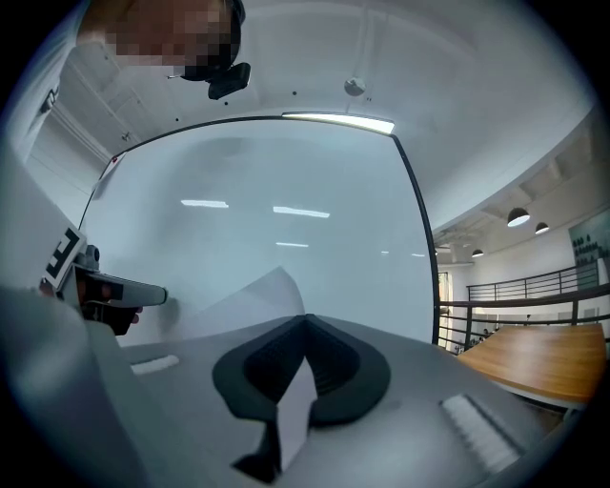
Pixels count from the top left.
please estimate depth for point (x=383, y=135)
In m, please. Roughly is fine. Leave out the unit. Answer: 0.34
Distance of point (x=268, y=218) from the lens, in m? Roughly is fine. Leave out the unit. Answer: 0.24
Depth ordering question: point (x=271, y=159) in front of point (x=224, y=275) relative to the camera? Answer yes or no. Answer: no
